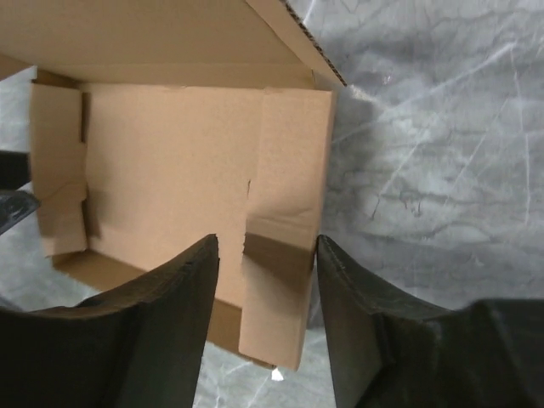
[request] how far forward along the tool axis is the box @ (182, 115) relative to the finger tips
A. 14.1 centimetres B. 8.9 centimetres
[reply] B
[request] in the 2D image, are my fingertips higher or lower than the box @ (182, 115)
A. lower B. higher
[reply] A
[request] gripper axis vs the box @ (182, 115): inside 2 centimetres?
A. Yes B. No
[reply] B
